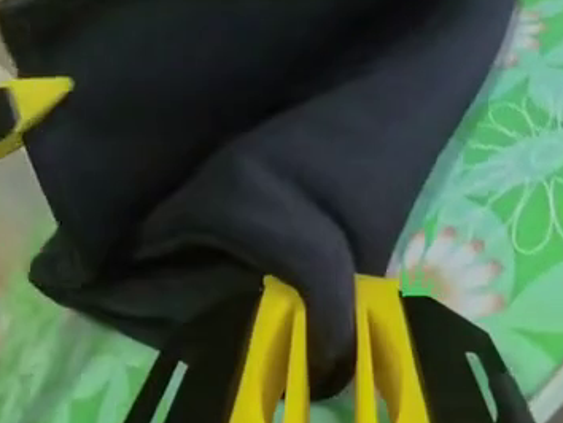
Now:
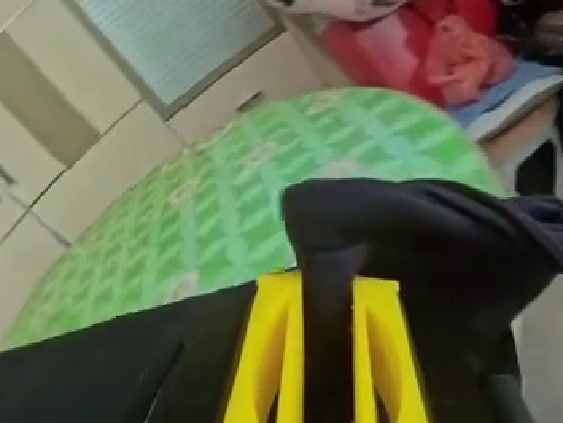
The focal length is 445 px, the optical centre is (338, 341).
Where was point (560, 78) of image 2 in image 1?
out of view
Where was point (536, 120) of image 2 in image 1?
out of view
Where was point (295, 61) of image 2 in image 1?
out of view
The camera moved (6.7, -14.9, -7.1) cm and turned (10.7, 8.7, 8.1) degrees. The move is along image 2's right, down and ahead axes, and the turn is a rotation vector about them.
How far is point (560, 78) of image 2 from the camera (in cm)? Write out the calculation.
Same point in image 1: out of view, so can't triangulate
Estimated depth ≈ 93.9 cm
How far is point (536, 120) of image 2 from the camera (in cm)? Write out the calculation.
Same point in image 1: out of view, so can't triangulate
Estimated depth ≈ 101.5 cm
